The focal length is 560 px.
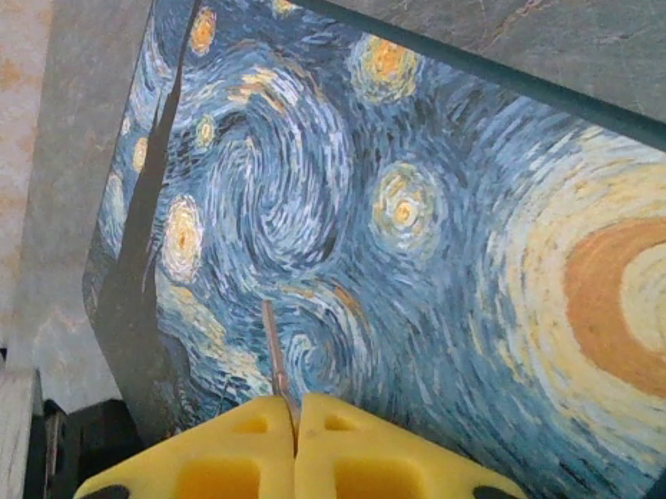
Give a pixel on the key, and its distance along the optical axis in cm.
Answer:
(277, 354), 11.9 cm

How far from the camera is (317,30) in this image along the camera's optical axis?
0.109m

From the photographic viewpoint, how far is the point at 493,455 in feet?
0.266

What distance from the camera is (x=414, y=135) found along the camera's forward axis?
92 mm

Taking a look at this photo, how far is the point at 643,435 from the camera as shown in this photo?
67 mm

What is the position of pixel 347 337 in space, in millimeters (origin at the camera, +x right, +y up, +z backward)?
(2, -16, -104)

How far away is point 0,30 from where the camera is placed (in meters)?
0.562

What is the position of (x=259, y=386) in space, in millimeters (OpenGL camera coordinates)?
(-16, -30, -123)

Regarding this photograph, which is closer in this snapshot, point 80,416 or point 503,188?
point 503,188

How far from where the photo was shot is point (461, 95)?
8.5 centimetres

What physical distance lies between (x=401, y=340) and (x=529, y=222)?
0.094 feet

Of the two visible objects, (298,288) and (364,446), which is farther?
(298,288)

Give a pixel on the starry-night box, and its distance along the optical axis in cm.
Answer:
(438,233), 8.7 cm

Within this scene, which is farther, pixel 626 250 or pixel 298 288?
pixel 298 288

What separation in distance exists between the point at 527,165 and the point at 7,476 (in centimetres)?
12.1

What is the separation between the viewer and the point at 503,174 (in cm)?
8.0

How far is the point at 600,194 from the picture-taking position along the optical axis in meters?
0.070

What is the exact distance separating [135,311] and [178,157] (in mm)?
52

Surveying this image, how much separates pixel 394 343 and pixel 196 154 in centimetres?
7.9
